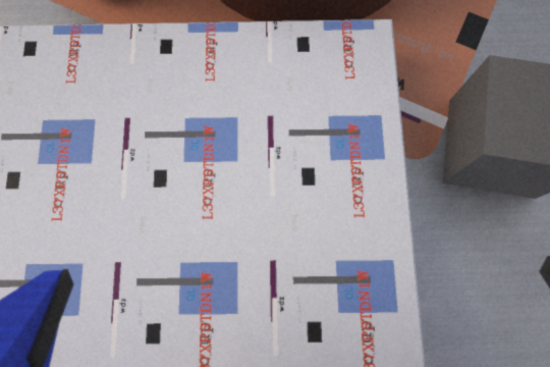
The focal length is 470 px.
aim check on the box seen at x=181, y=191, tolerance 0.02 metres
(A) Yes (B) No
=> B
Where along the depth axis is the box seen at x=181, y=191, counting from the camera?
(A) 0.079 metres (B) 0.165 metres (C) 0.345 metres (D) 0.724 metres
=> B
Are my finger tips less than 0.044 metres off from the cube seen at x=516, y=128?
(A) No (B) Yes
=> A
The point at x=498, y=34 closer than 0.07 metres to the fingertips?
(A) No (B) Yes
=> A
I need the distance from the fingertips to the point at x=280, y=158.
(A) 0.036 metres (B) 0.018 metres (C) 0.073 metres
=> C
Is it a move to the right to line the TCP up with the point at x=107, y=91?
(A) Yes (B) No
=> B
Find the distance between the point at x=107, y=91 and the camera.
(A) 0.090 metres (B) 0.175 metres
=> B
